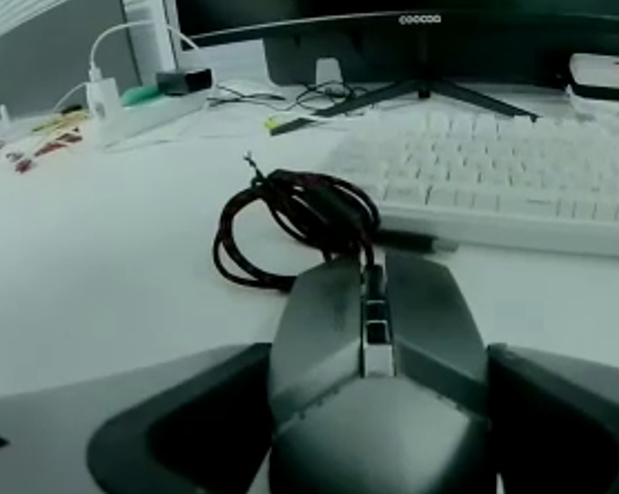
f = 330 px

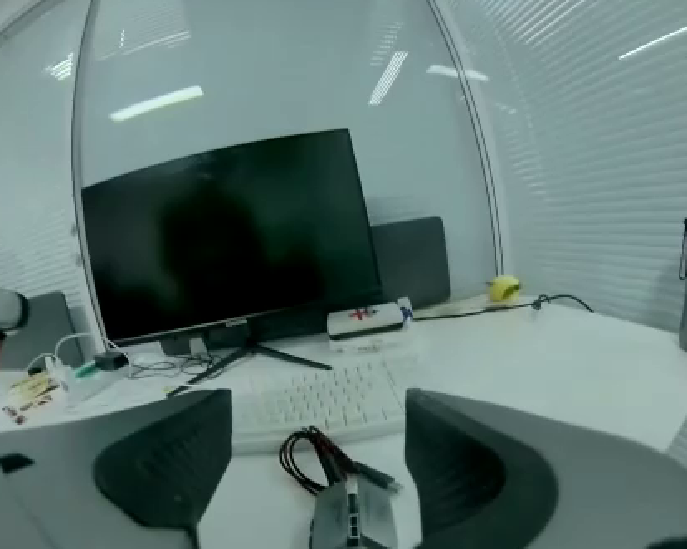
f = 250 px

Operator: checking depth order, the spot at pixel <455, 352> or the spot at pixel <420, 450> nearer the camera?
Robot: the spot at pixel <420, 450>
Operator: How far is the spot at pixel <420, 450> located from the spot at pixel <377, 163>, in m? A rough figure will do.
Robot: 0.70 m
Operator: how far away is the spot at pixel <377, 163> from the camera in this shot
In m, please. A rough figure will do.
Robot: 0.67 m
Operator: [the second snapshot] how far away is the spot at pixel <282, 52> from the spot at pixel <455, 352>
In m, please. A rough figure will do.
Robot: 0.89 m
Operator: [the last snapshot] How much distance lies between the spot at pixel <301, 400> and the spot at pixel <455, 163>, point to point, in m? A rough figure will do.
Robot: 0.76 m
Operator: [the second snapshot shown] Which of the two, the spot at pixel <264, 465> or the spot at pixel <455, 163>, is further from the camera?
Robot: the spot at pixel <455, 163>
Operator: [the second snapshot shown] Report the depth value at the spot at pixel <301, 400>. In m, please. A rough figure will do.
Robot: 0.34 m
